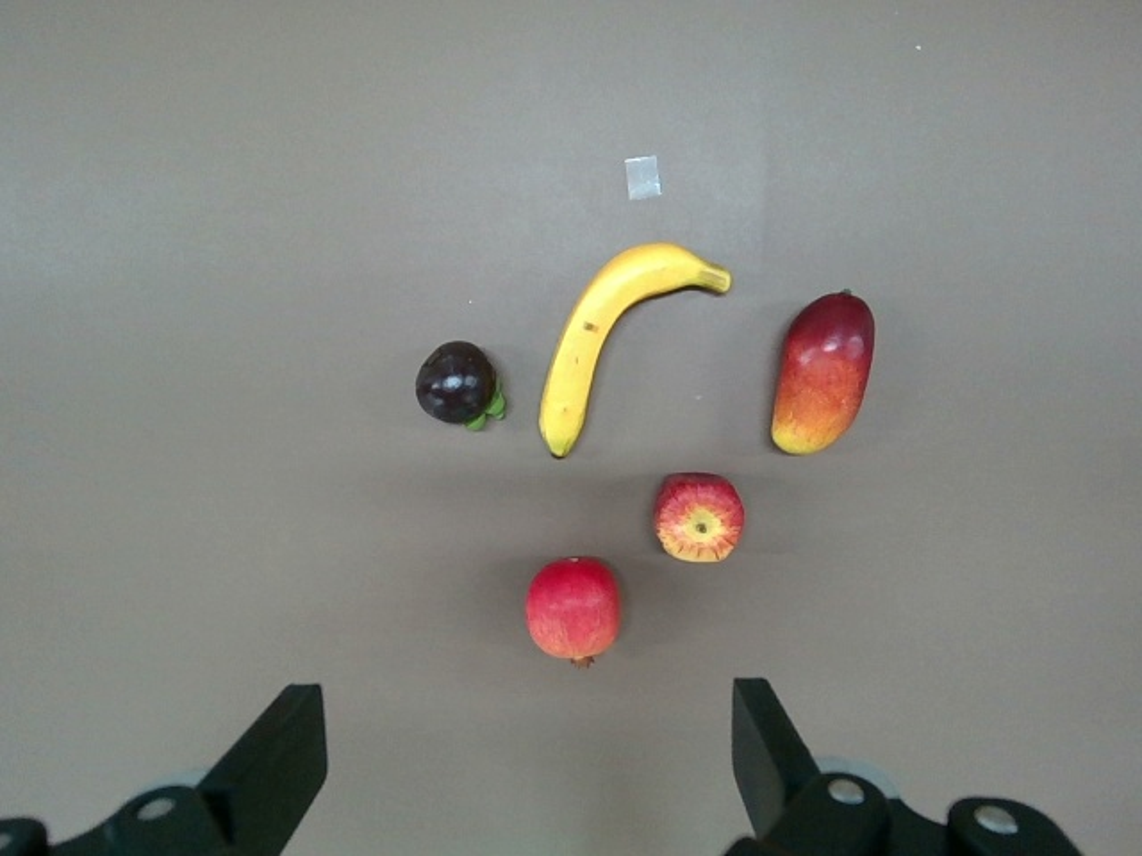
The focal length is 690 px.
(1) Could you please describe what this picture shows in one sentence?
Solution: Several pieces of fruit, or realistic models of fruit, are spread out on a plain grey surface, with the two dark jaws of a gripper at the bottom of the view.
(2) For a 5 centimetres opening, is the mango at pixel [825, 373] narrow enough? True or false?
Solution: false
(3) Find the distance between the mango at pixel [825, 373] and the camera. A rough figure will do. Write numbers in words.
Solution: forty-eight centimetres
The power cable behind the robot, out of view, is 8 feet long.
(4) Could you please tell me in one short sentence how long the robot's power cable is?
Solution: The power cable is 8 feet long.
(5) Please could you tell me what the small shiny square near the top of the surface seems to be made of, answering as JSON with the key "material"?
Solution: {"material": "clear or silvery plastic film, like a piece of tape"}
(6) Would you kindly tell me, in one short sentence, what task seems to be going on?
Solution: The gripper seems to be getting ready to pick up one of the items on the surface.
